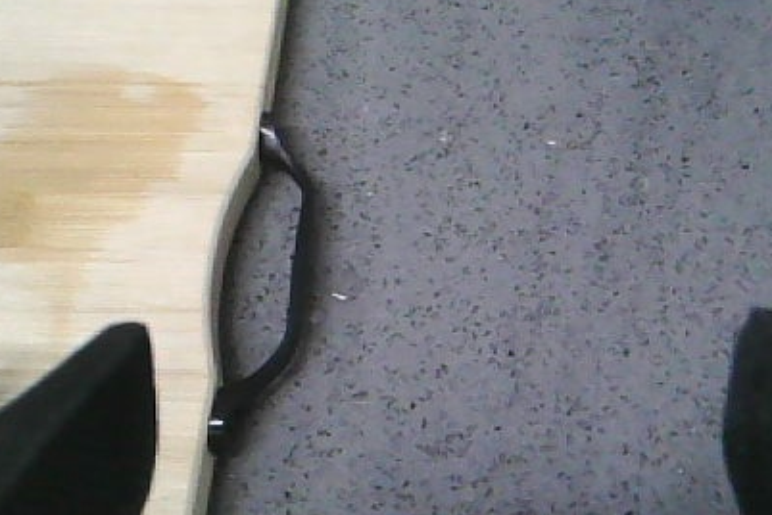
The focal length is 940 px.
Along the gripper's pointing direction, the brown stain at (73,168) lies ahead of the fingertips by 186 millimeters.
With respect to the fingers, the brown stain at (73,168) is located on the left.
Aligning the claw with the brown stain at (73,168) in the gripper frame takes 121 millimeters to the left and 49 millimeters down.
